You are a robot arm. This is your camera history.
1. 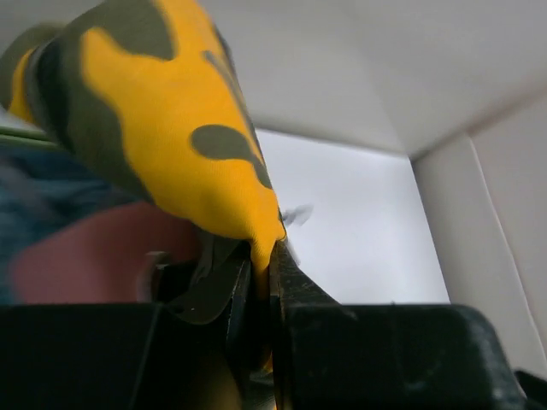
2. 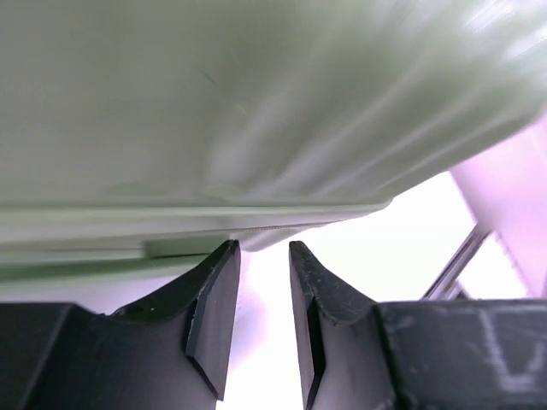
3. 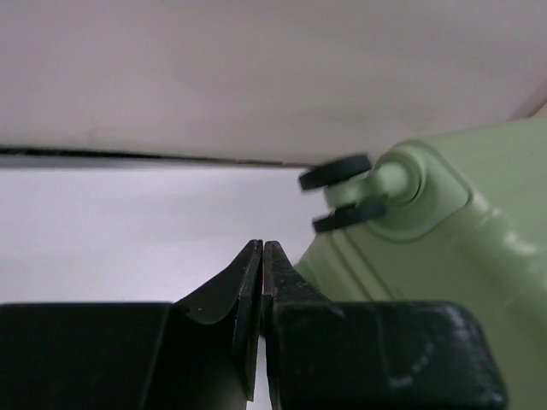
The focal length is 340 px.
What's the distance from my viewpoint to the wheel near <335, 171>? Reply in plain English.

The camera depth at the wheel near <335, 171> is 24.1 cm.

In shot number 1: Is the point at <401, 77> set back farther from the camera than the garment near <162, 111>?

yes

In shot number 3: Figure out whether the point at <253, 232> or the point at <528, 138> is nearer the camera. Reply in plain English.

Between the point at <528, 138> and the point at <253, 232>, the lens is nearest to the point at <528, 138>.

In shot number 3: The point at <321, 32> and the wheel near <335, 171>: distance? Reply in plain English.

The straight-line distance between the point at <321, 32> and the wheel near <335, 171> is 25.1 cm.

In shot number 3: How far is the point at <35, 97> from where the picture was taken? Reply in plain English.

The photo places the point at <35, 97> at a depth of 35.6 cm.

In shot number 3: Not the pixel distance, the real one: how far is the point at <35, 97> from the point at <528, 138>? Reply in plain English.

The real-world distance between the point at <35, 97> and the point at <528, 138> is approximately 51.2 cm.

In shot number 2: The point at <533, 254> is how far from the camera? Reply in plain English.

The distance between the camera and the point at <533, 254> comes out to 59.2 cm.

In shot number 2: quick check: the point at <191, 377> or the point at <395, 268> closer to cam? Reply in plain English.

Of the point at <191, 377> and the point at <395, 268>, nearest the camera position is the point at <191, 377>.

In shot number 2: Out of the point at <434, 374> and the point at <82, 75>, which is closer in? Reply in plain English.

Between the point at <82, 75> and the point at <434, 374>, the nearer to the camera turns out to be the point at <434, 374>.

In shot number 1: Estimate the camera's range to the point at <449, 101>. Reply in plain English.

The photo places the point at <449, 101> at a depth of 73.5 cm.

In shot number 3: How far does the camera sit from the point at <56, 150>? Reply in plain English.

The distance between the camera and the point at <56, 150> comes out to 41.2 cm.

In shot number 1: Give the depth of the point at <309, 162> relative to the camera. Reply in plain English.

The distance between the lens and the point at <309, 162> is 70.6 cm.

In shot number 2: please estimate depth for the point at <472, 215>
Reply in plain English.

Measured from the camera, the point at <472, 215> is 63.3 cm away.

